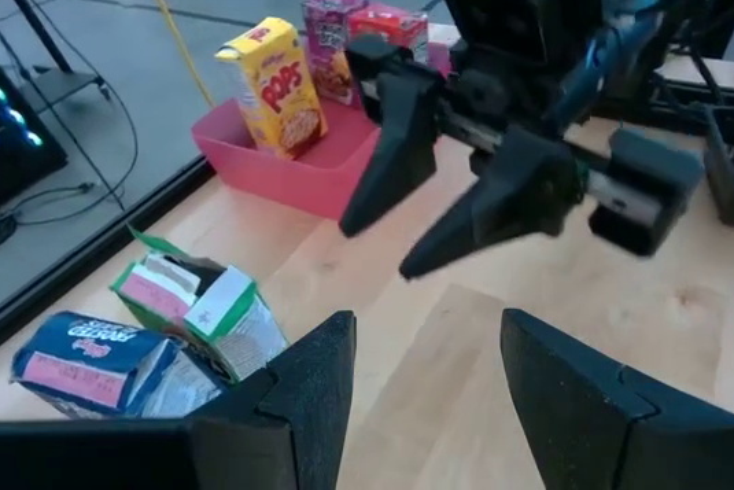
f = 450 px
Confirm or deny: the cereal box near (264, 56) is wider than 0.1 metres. no
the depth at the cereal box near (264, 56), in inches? 16.1 inches.
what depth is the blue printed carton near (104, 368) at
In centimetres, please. Roughly 19.5 centimetres.
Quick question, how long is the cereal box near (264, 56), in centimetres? Maybe 12.9 centimetres.
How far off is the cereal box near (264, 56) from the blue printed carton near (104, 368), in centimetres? The distance is about 31.5 centimetres.
